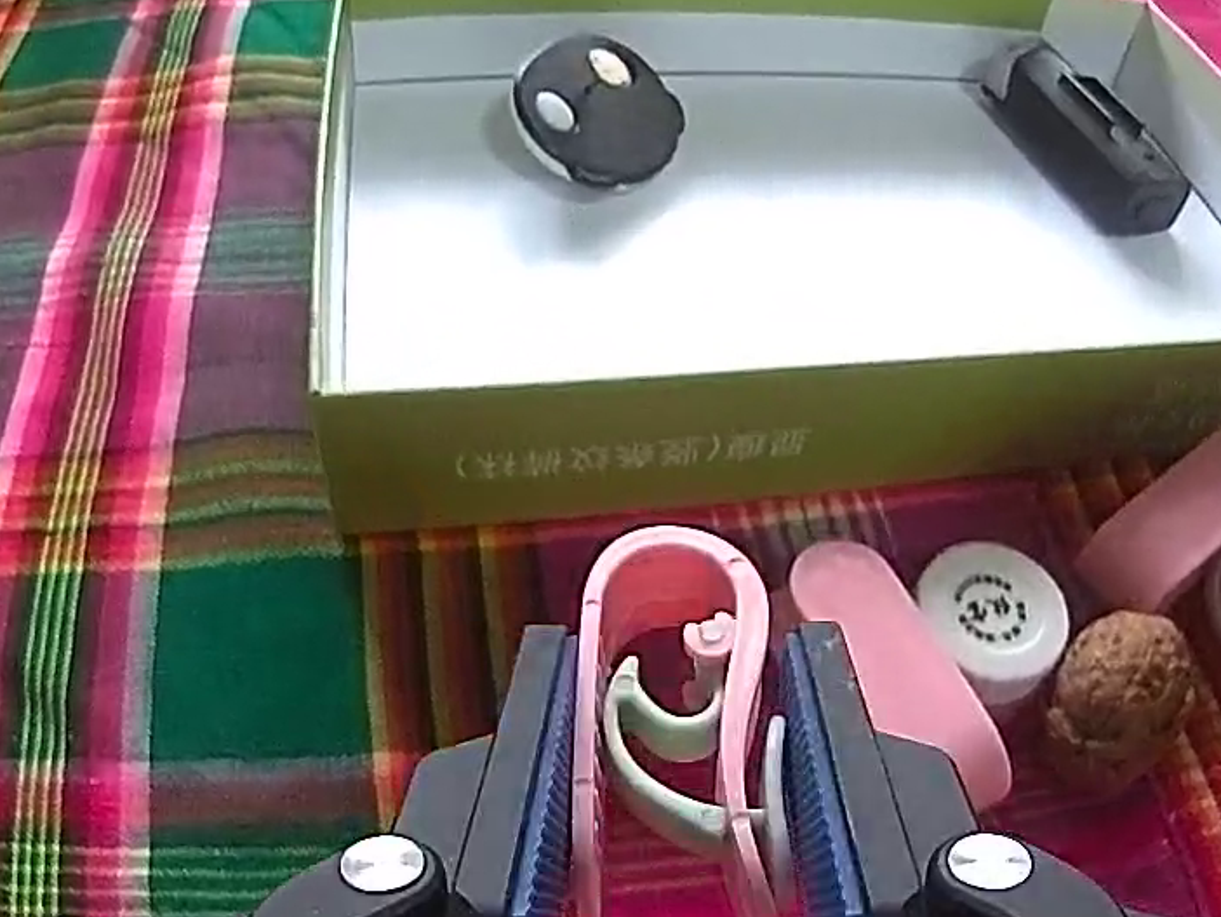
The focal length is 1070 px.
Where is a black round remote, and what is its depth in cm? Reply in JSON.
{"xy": [599, 112], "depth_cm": 24.2}
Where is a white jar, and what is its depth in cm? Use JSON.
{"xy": [992, 611], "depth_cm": 16.4}
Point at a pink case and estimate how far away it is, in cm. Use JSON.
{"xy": [893, 665], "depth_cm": 15.1}
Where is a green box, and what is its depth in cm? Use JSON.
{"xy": [856, 430], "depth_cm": 18.2}
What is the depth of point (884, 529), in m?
0.194
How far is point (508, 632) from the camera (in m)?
0.172
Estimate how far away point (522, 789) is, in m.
0.090
